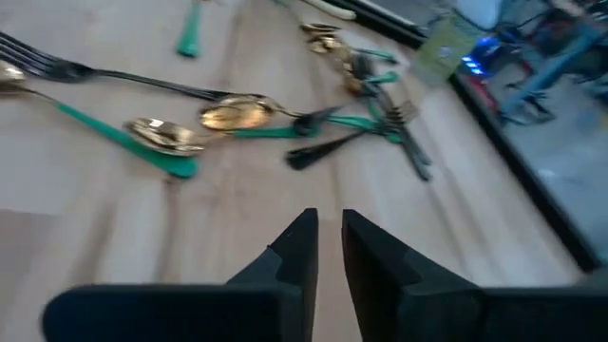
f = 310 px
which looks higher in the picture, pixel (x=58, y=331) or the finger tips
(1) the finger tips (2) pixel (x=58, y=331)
(1)
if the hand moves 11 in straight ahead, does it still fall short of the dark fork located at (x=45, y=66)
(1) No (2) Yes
(1)
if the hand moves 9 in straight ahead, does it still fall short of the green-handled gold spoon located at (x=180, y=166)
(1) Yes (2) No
(2)
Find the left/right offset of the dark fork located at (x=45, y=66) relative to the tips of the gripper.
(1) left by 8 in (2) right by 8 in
(1)
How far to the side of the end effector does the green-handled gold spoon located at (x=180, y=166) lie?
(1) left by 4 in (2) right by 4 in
(1)
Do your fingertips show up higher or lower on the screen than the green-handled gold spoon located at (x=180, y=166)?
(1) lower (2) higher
(1)
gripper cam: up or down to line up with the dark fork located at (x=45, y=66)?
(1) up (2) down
(1)
